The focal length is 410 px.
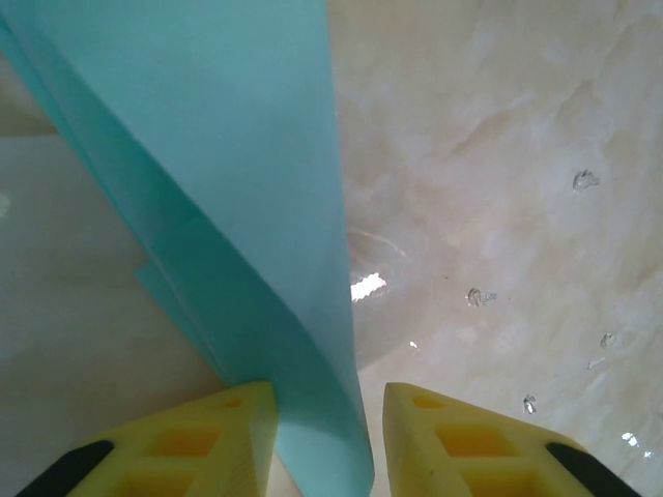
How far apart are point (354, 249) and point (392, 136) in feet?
0.089

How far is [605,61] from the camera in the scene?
0.122m

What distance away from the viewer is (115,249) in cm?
7.2

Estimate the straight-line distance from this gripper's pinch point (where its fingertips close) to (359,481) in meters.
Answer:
0.028

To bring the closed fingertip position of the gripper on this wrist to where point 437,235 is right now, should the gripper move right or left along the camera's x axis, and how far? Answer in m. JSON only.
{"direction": "right", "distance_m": 0.029}

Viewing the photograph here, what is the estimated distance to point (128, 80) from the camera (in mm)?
65

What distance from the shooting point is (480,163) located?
0.352 feet

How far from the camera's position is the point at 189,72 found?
0.069m

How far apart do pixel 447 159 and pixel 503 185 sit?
2.3 centimetres

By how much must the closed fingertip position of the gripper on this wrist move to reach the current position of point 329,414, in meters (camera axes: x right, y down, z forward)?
(0.000, 0.004, 0.002)

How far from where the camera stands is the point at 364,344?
10.3 cm

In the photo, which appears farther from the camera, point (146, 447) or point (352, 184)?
point (352, 184)

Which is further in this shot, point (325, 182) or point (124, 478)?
point (325, 182)

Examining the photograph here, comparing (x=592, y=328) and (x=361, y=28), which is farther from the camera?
(x=592, y=328)

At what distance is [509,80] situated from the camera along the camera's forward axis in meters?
0.106

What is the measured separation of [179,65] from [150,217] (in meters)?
0.026

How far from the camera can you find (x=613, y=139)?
13.3 cm

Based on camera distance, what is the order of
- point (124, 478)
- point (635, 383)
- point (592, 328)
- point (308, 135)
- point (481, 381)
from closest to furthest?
point (124, 478), point (308, 135), point (481, 381), point (592, 328), point (635, 383)

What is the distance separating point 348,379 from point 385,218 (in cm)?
4.0

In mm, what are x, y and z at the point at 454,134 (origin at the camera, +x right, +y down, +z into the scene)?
(32, -29, 101)

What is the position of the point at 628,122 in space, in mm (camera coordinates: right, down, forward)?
(101, -43, 134)

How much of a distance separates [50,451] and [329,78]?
0.089 m

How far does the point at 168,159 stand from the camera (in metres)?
0.070

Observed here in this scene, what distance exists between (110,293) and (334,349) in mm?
49

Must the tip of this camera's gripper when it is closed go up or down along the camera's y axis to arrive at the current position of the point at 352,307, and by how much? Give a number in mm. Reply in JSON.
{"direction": "up", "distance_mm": 21}

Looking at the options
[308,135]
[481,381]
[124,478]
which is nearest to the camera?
[124,478]

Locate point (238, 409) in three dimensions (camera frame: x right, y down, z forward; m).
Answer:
(-0.016, 0.029, 0.075)
